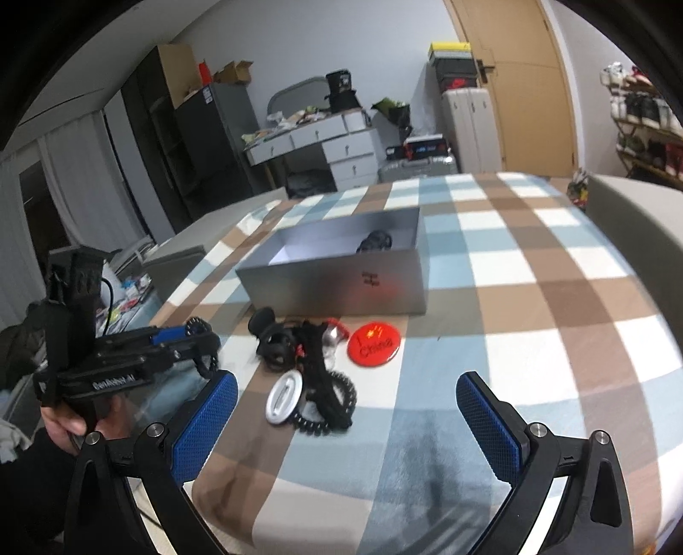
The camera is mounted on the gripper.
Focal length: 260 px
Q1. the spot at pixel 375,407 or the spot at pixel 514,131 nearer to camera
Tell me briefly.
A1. Looks like the spot at pixel 375,407.

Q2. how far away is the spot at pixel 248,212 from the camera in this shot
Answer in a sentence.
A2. Its depth is about 607 mm.

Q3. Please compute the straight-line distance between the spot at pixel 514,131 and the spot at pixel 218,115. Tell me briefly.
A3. Close to 2327 mm.

